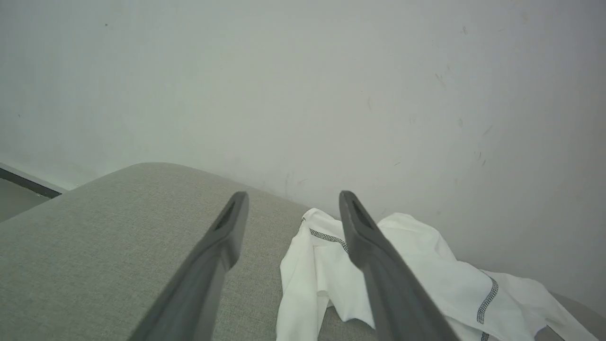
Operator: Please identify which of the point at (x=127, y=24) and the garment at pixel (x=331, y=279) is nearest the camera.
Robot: The garment at pixel (x=331, y=279)
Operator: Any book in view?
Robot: No
